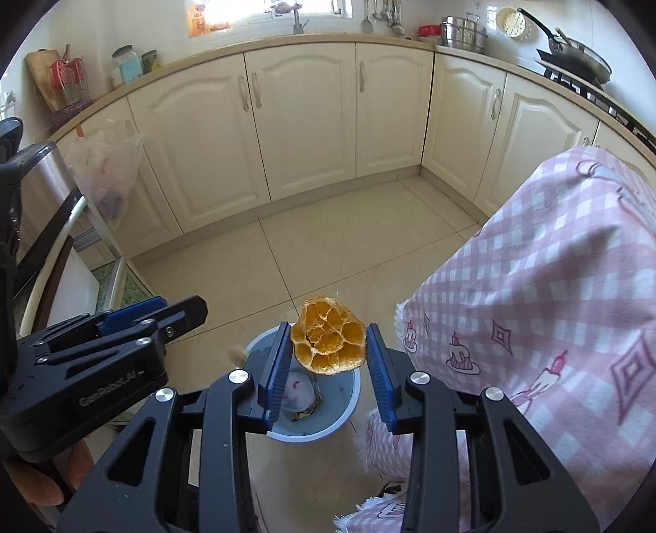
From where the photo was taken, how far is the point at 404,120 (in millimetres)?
1039

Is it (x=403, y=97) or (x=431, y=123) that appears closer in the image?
(x=403, y=97)

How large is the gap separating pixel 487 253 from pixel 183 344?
90.9cm

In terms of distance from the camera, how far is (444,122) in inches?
39.13

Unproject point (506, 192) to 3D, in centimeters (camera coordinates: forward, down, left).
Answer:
(84.1, -31.4, -75.6)

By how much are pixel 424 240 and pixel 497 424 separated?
3.457ft

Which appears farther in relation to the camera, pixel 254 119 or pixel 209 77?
pixel 254 119

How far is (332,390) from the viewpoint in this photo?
1.985ft

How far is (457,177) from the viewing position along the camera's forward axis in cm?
108.9

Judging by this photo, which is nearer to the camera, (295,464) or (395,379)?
(395,379)

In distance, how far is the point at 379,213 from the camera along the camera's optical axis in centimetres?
114.1

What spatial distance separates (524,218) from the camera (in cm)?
14.8

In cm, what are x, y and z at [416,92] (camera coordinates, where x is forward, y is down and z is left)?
(93.4, -81.9, -41.9)

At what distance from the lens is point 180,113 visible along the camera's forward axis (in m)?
0.647

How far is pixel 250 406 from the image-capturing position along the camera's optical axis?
6.7 centimetres

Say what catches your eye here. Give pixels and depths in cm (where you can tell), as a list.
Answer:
- pink checked tablecloth (553, 287)
- bin (349, 413): 39.7 cm

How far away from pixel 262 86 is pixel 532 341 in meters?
0.974

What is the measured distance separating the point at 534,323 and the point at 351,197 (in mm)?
1162
